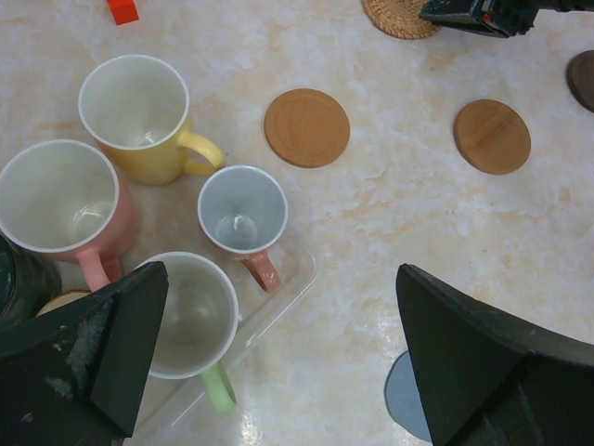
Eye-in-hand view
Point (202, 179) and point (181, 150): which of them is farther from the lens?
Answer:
Point (202, 179)
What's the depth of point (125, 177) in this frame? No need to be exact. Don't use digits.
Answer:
Fifteen inches
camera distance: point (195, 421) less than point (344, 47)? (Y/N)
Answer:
Y
